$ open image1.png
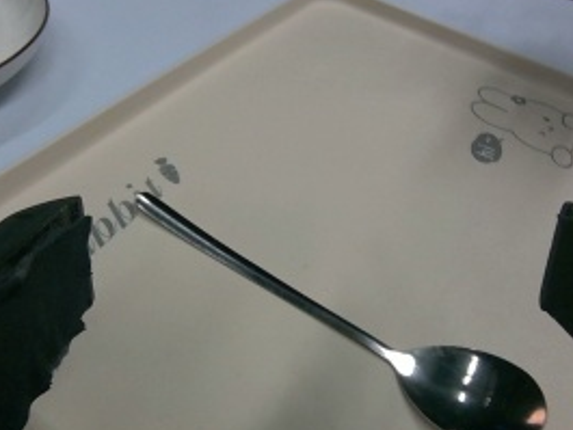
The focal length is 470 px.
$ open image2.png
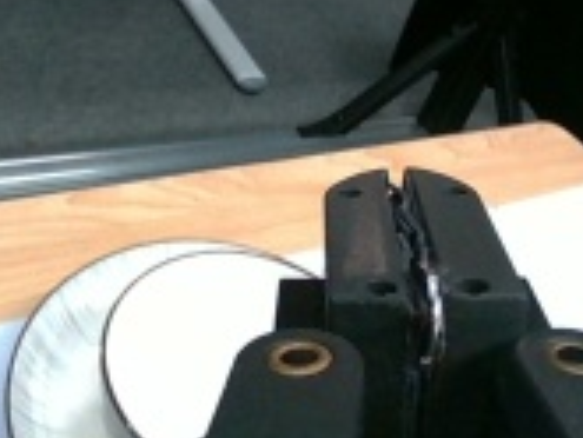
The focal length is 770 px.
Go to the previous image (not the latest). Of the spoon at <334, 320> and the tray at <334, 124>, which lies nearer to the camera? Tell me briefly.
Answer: The spoon, it seems.
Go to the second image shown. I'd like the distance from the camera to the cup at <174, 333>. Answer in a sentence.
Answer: It's about 31.7 centimetres away.
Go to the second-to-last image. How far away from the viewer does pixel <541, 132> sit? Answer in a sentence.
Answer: Pixel <541, 132> sits about 31.1 centimetres away.
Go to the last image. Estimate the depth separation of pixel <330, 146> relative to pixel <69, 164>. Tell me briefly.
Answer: Around 26.7 centimetres, I think.
